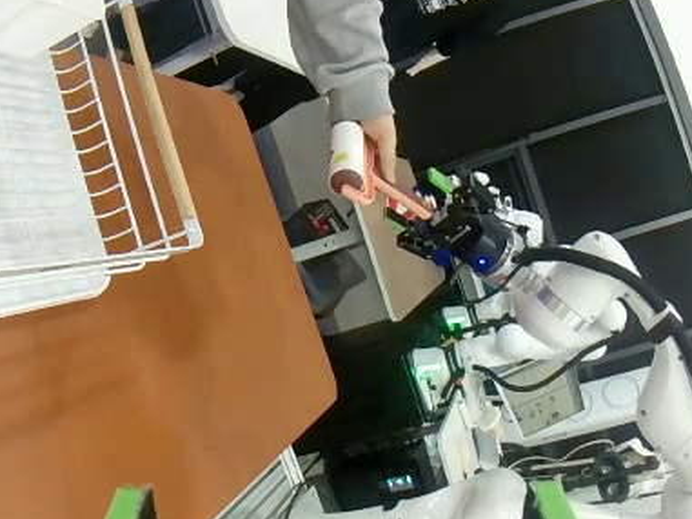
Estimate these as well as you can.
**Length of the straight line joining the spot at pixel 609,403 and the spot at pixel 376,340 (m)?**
1.96 m

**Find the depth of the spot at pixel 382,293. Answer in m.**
1.97 m

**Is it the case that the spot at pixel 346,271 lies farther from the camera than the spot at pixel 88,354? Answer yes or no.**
yes

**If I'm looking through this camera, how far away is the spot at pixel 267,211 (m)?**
1.16 m

